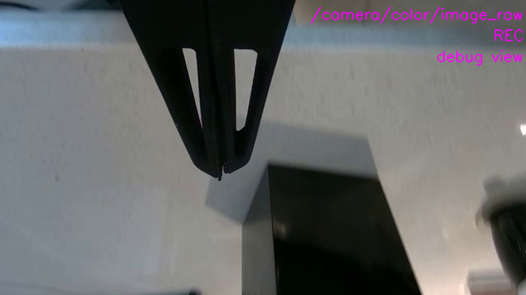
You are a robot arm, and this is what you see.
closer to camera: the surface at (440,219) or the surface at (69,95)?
the surface at (69,95)
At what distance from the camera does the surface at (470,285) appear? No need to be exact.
around 0.57 metres
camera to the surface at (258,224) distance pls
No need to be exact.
around 0.37 metres
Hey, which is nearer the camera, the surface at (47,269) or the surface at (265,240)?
the surface at (265,240)
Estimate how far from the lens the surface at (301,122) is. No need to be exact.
around 0.33 metres
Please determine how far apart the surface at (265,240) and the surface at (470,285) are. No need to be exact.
around 0.43 metres
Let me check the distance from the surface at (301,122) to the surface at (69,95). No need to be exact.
around 0.20 metres
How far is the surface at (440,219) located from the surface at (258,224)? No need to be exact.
around 0.24 metres
